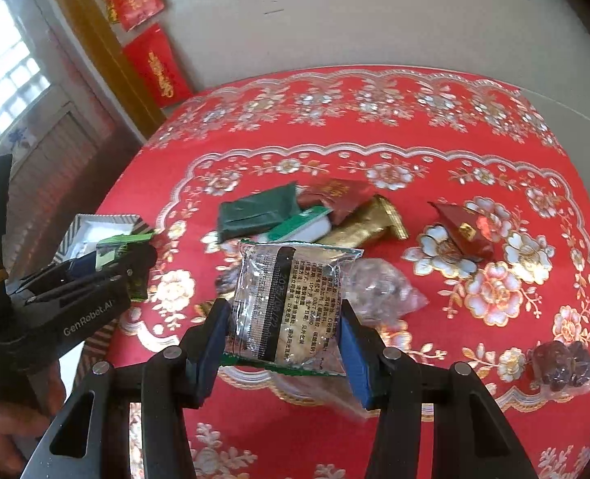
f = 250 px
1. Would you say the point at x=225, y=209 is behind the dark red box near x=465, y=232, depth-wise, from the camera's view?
Yes
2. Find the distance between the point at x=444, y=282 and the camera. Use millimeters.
178 millimeters
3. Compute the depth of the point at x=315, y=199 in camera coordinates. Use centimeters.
21.8 centimeters
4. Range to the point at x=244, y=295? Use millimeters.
109 millimeters
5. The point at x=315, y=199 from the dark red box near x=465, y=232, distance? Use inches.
5.1 inches
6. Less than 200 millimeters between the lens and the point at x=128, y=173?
No
